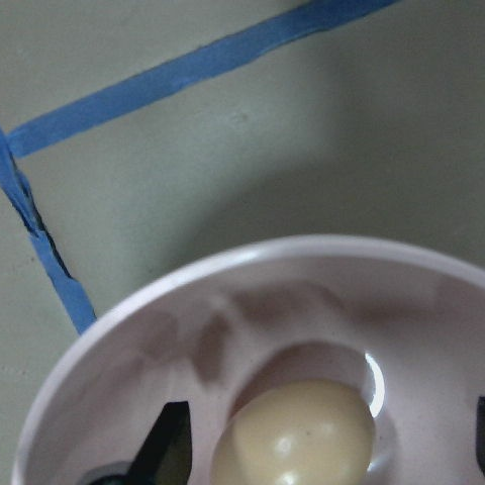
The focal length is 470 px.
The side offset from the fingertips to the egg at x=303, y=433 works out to 0.9cm to the left.
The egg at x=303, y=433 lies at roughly 13.9cm from the camera.
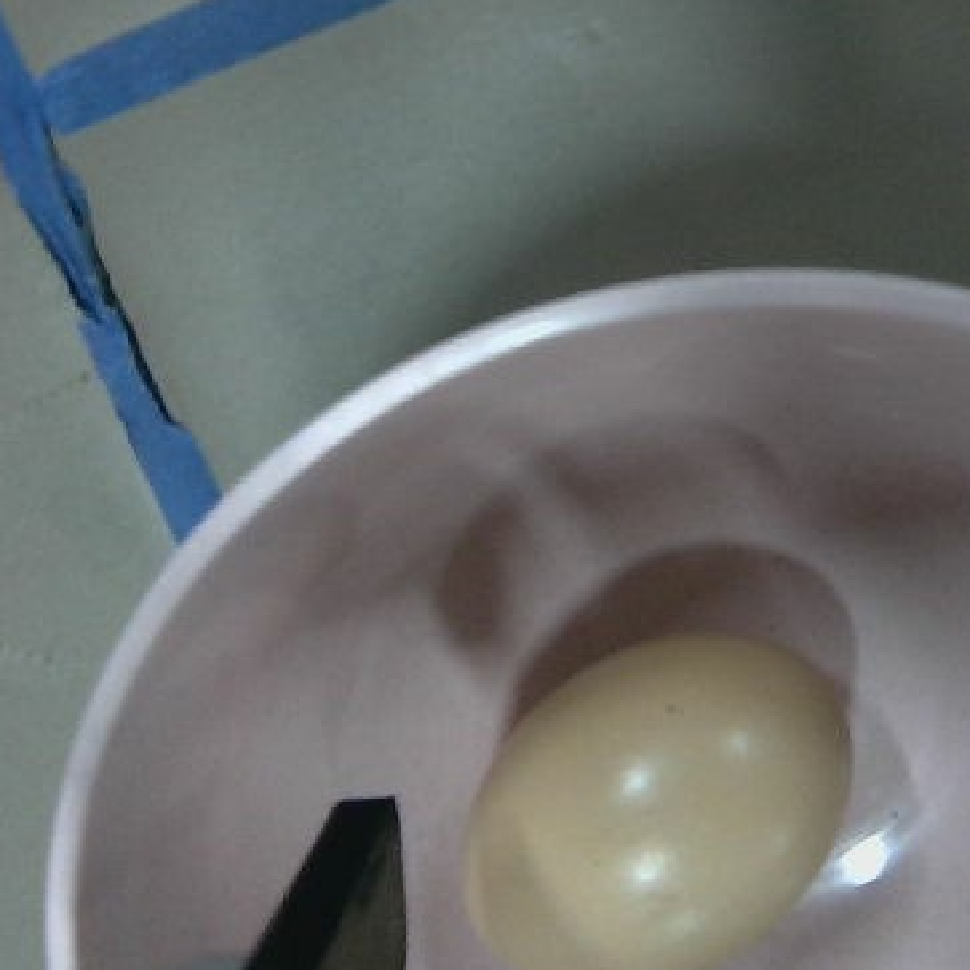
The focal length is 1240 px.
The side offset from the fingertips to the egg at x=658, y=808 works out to 1.4cm to the left.
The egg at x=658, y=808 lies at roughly 15.9cm from the camera.
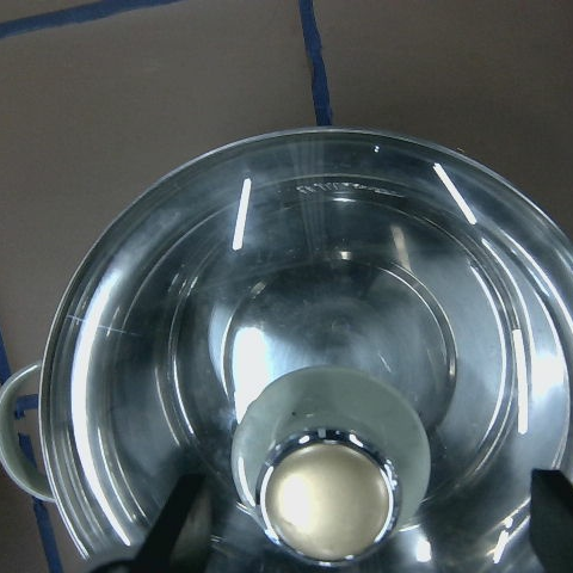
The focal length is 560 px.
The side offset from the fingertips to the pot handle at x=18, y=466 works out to 15.4cm to the left.
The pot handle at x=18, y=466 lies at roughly 25.6cm from the camera.
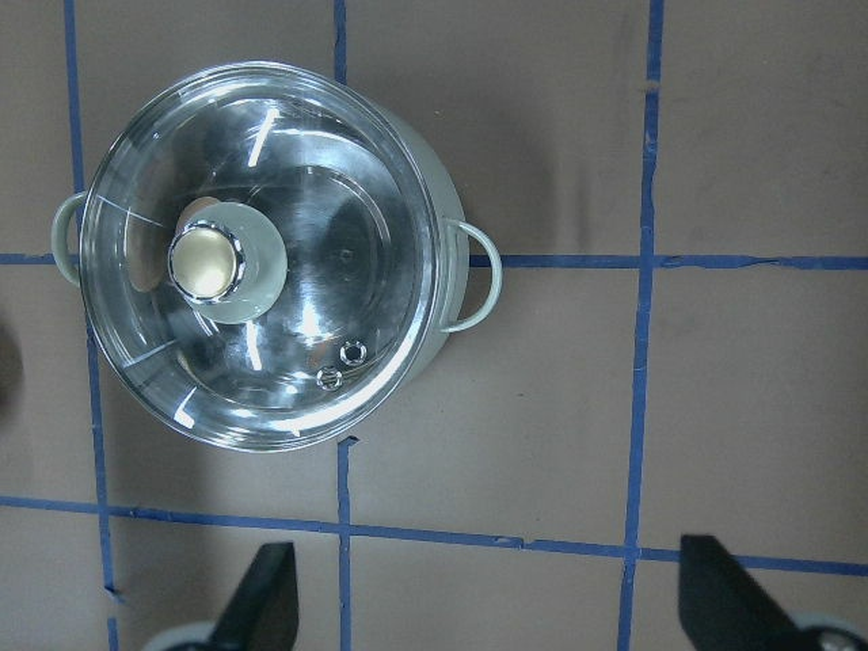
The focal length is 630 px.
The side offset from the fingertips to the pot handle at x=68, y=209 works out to 26.6cm to the left.
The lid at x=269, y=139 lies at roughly 46.7cm from the camera.
